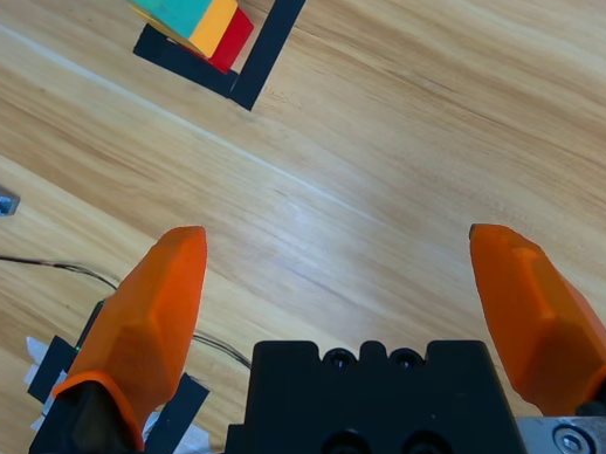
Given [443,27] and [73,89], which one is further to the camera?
[73,89]

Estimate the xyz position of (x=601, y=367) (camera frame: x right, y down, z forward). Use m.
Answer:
(0.059, 0.028, 0.088)

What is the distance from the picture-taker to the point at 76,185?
360 mm

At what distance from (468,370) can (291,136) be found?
270mm

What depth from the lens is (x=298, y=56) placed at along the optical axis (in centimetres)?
32.4

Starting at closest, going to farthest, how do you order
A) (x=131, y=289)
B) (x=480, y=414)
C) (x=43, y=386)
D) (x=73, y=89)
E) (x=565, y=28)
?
(x=480, y=414) → (x=131, y=289) → (x=565, y=28) → (x=73, y=89) → (x=43, y=386)

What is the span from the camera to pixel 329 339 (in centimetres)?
33.9

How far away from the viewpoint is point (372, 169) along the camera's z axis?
1.061 ft

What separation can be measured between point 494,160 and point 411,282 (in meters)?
0.103

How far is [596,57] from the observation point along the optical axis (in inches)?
11.54

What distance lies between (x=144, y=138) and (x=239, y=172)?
78 millimetres

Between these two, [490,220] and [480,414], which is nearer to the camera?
[480,414]

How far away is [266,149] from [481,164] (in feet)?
0.500

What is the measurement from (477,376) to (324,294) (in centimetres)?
26.1

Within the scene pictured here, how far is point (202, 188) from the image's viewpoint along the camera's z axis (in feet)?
1.129

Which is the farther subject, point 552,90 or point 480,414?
point 552,90

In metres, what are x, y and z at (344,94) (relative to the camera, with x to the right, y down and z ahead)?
(0.030, -0.094, 0.322)

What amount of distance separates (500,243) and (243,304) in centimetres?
24.9

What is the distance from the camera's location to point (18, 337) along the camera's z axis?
0.379 meters

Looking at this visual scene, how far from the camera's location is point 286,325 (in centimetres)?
34.4

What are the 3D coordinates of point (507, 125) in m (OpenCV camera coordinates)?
(0.140, -0.069, 0.306)

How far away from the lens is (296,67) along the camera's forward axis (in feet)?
1.067

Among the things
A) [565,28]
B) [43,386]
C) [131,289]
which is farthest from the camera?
[43,386]
